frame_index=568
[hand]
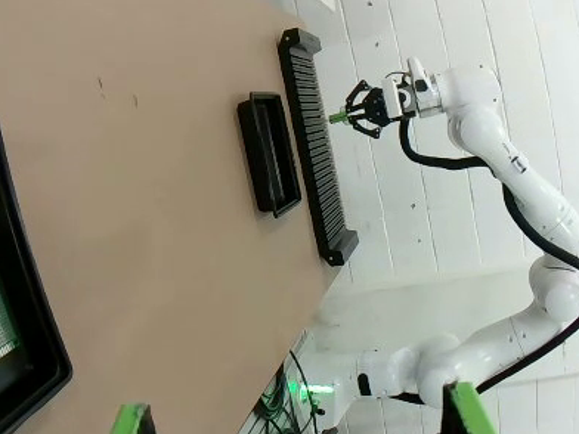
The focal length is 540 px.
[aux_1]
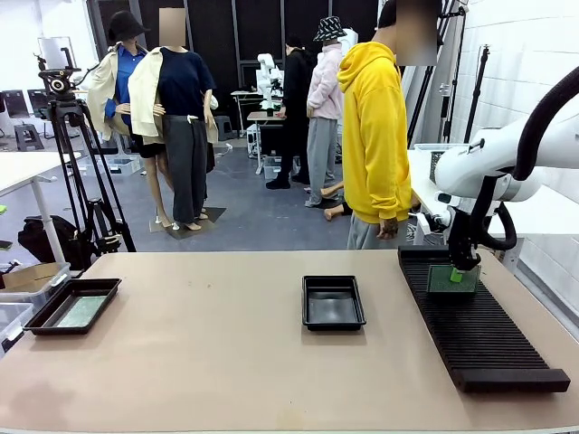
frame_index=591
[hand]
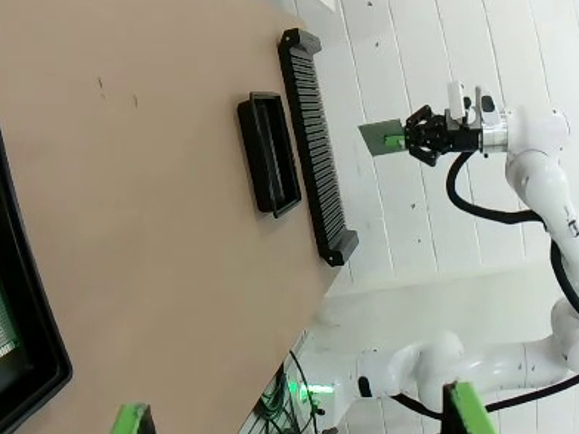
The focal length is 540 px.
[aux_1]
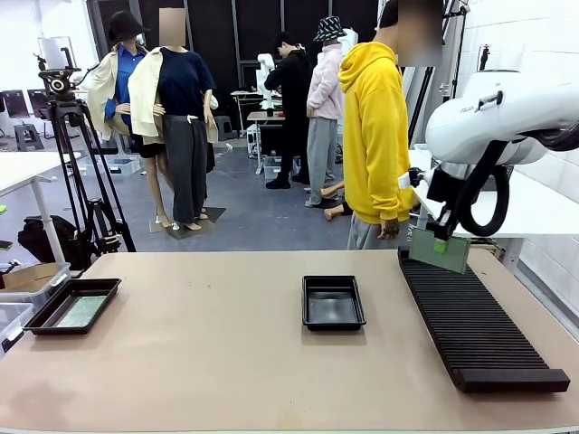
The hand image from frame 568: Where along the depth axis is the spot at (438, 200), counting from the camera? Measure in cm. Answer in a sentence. Along the camera's viewing axis, the spot at (438, 200) is 216.0 cm out.
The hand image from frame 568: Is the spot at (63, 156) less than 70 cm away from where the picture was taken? Yes
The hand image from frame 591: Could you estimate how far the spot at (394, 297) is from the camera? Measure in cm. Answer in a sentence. In camera coordinates, the spot at (394, 297) has a depth of 223.0 cm.
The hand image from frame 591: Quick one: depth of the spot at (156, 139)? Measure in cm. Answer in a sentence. The z-distance from the camera to the spot at (156, 139) is 55.3 cm.
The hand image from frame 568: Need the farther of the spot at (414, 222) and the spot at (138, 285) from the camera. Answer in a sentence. Comparing the spot at (414, 222) with the spot at (138, 285), the object at greater depth is the spot at (414, 222).
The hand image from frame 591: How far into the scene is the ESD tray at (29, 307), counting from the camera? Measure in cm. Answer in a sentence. From the lens, the ESD tray at (29, 307) is about 32.4 cm away.
